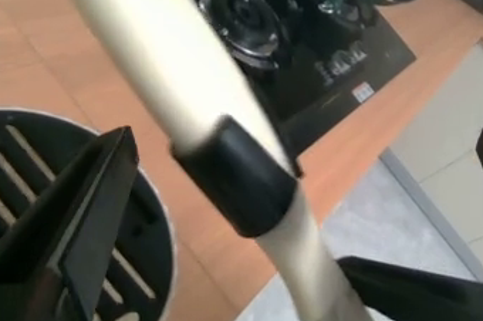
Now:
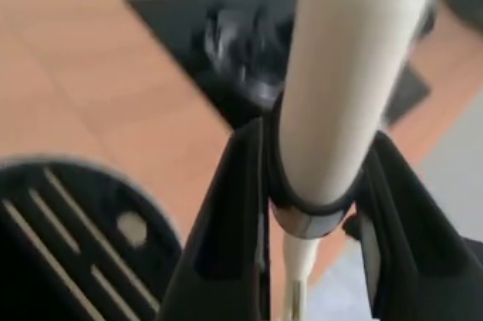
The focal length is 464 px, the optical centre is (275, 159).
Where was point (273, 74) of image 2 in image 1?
[256, 34]
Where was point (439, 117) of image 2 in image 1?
[423, 84]
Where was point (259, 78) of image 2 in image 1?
[242, 38]
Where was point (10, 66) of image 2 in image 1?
out of view
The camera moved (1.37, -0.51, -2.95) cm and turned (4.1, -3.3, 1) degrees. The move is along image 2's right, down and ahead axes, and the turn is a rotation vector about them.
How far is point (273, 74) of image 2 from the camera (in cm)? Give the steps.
In image 1: (256, 34)
Lens distortion: small
Without the rotation = (256, 34) rotated by (-4.1, 3.3, -1) degrees = (281, 69)
Disparity in x = 281 − 273 = 8 px, too small to triangulate
Estimated depth ≈ 71.6 cm
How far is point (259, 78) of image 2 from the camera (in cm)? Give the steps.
In image 1: (242, 38)
Lens distortion: small
Without the rotation = (242, 38) rotated by (-4.1, 3.3, -1) degrees = (267, 73)
Disparity in x = 267 − 259 = 8 px, too small to triangulate
Estimated depth ≈ 70.1 cm
